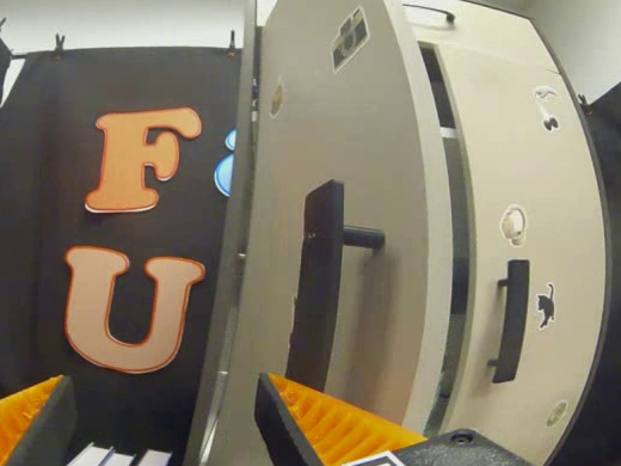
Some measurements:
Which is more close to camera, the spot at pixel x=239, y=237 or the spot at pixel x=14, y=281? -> The spot at pixel x=239, y=237
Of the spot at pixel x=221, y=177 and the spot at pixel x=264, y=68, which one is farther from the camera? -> The spot at pixel x=221, y=177
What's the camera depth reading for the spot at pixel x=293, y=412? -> Approx. 0.122 m
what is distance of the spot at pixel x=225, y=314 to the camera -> Approx. 0.333 m
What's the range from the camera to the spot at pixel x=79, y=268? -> Approx. 0.669 m
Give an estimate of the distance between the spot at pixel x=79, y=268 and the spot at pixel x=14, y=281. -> Approx. 0.154 m
